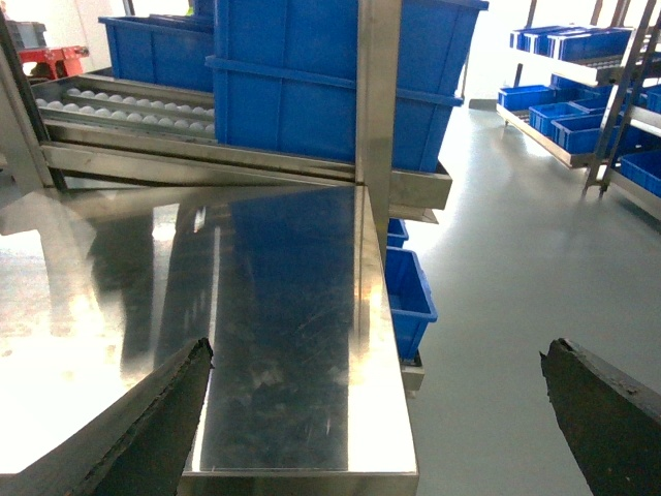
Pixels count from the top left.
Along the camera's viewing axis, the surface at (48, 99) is 1.011m out.
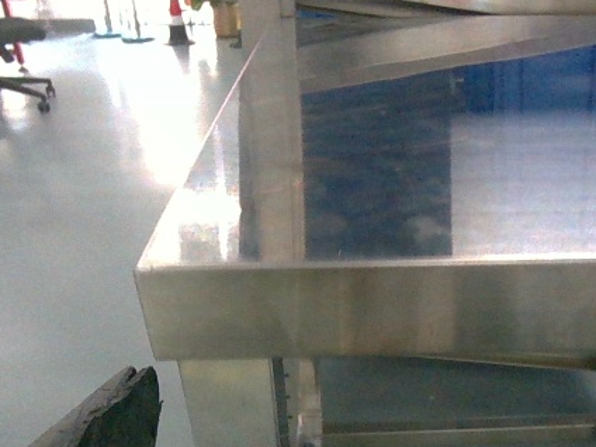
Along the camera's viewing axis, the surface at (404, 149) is 0.282m out.
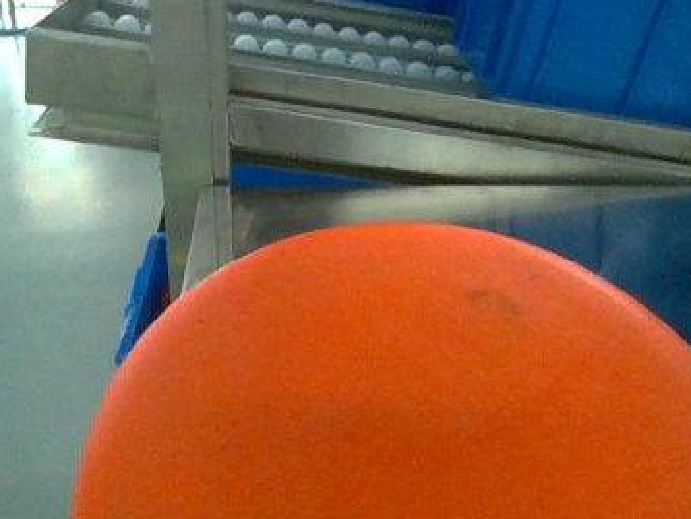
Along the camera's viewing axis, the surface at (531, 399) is 0.069m out.
